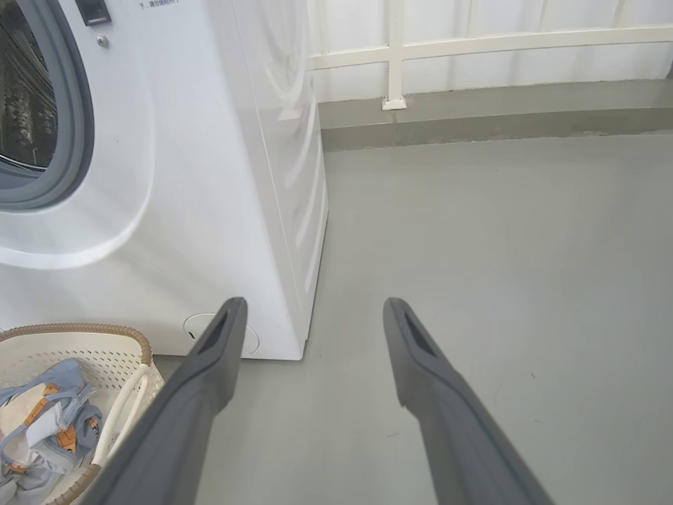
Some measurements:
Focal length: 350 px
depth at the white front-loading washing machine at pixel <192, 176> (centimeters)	30.0
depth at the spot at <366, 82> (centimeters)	104.1
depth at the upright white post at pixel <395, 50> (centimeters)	93.6
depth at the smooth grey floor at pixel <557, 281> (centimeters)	59.4
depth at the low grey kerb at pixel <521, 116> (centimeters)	93.2
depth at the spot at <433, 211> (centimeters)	76.5
